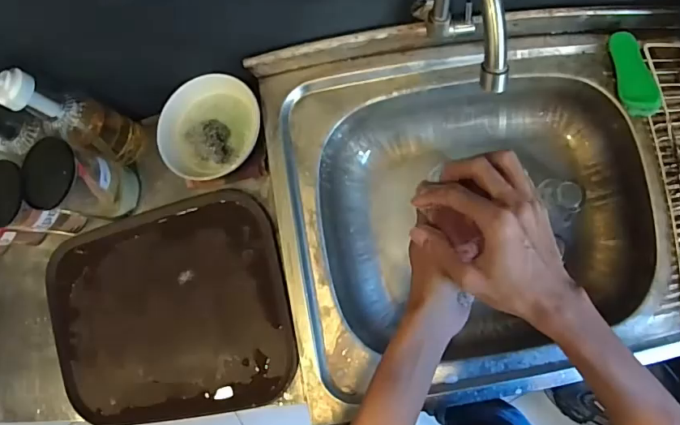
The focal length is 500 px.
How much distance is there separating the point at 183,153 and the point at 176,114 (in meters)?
0.065

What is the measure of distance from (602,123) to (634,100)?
96 millimetres

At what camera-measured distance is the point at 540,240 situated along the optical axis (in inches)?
14.08

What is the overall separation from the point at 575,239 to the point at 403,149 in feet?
1.037

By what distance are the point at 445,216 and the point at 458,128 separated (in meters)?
0.421

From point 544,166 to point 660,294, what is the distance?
0.972 feet

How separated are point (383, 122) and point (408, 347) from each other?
0.419 meters

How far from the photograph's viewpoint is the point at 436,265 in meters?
0.383

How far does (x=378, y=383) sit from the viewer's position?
378mm

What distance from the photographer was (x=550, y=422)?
118.8cm

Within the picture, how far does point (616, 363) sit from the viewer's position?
32.8 cm

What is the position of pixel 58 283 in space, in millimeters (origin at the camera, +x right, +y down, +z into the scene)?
(-463, 104, 715)

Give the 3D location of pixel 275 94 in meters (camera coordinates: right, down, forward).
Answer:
(-0.092, -0.168, 0.690)

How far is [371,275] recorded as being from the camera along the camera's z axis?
76.4cm

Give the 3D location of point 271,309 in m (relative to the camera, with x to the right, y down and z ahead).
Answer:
(-0.093, 0.131, 0.664)

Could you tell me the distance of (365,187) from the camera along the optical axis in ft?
2.504

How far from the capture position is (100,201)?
703mm

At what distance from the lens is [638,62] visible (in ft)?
1.922
